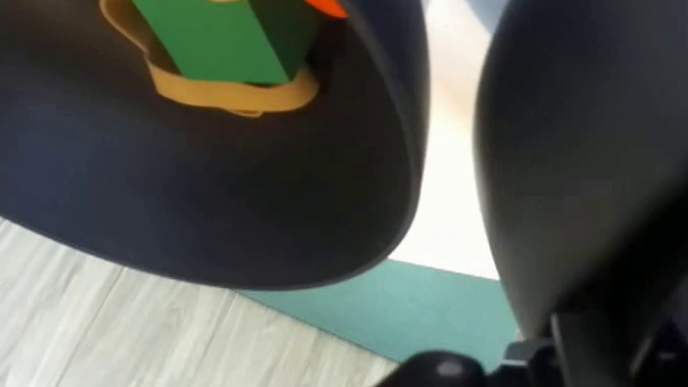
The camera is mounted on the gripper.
[request] How far into the scene is the spot at <573, 147>, counting from the camera? I need it in millimeters. No need to be exact.
[reply] About 110 millimeters.
[request] Answer this for the image: the spot at <399, 343> closer to the camera than the spot at <74, 144>? True or false?
[reply] False.
[request] How far off is the spot at <335, 231> from whoever took this picture? I need it in millimeters. No need to be exact.
[reply] About 207 millimeters.
[request] Can you tell if the spot at <129, 26> is closer to the camera than the spot at <38, 244>? True or false?
[reply] True.
[request] how about the spot at <348, 0>, is it farther than 300 millimeters from the camera
True or false?
[reply] False.
[request] From the spot at <348, 0>, how far is the spot at <129, 26>? I need it in millimeters. No need to be exact.
[reply] About 120 millimeters.
[request] How much is the distance from the spot at <399, 343> to the spot at <74, 144>? I need it in millimeters. No need to be exact.
[reply] About 1187 millimeters.
